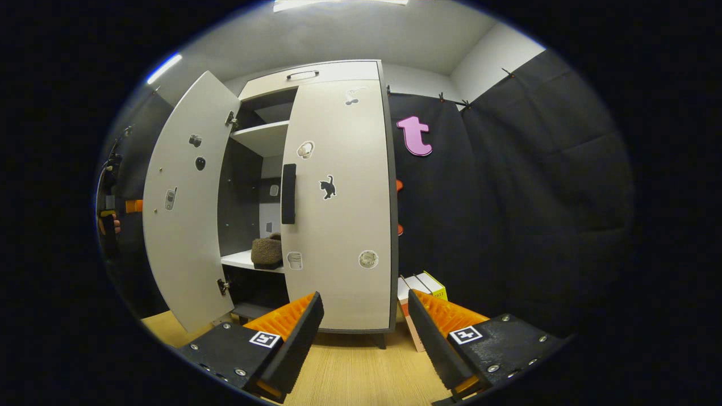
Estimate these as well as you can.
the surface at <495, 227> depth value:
28.4 in.
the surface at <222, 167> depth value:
17.6 in.
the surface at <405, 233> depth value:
32.4 in.
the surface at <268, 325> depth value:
3.2 in.
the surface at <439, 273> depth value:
31.2 in.
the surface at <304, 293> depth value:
14.6 in.
